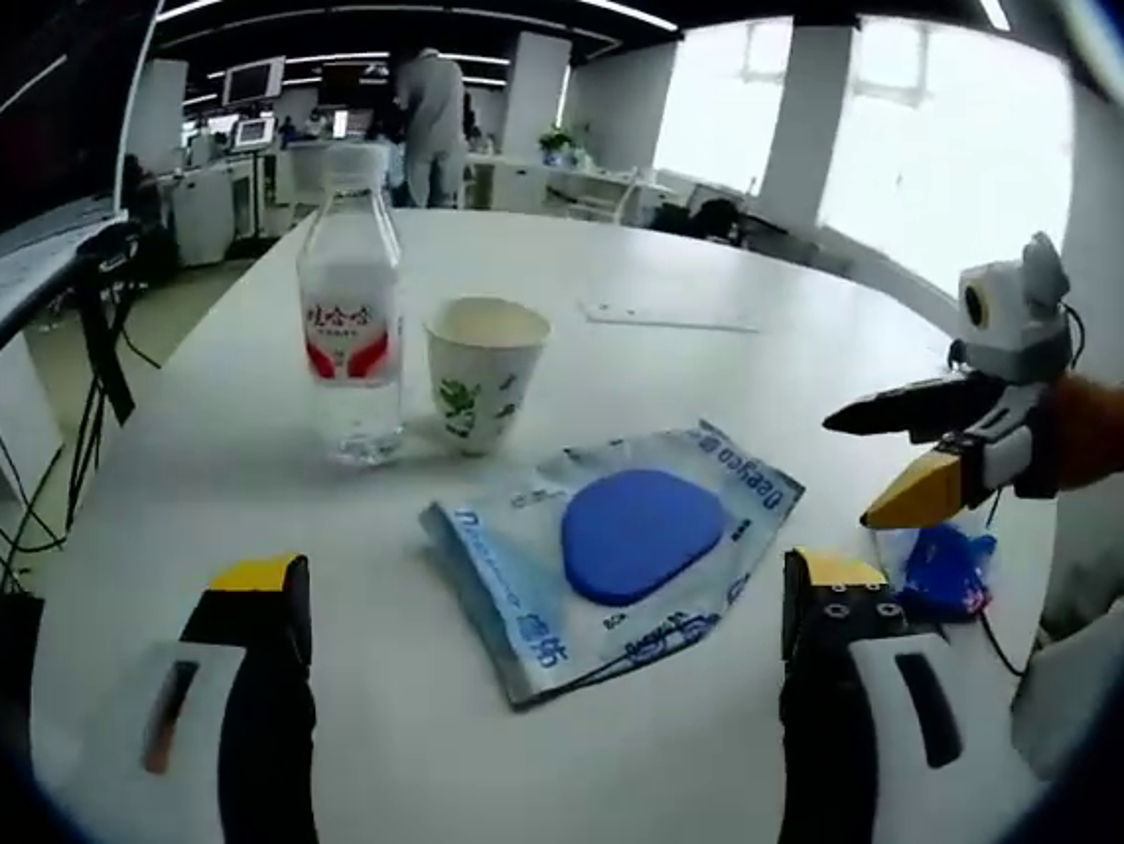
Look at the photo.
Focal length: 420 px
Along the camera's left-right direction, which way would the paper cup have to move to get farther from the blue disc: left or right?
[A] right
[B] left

B

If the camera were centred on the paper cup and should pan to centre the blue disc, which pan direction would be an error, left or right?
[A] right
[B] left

B

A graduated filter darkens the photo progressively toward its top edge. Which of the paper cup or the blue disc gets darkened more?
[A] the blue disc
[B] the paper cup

B

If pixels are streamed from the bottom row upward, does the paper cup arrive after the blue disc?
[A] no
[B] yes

B

